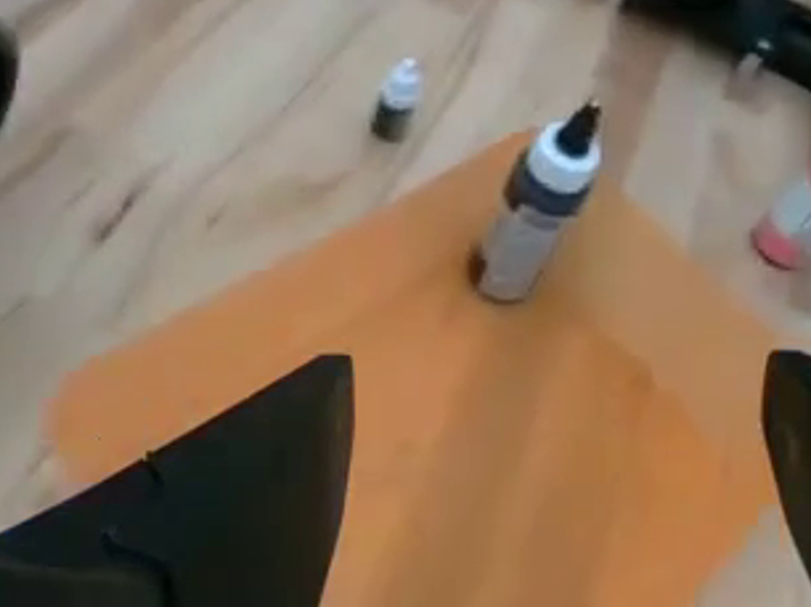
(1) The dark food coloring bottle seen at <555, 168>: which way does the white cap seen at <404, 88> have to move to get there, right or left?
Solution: right
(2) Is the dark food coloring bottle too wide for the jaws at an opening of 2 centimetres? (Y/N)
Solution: Y
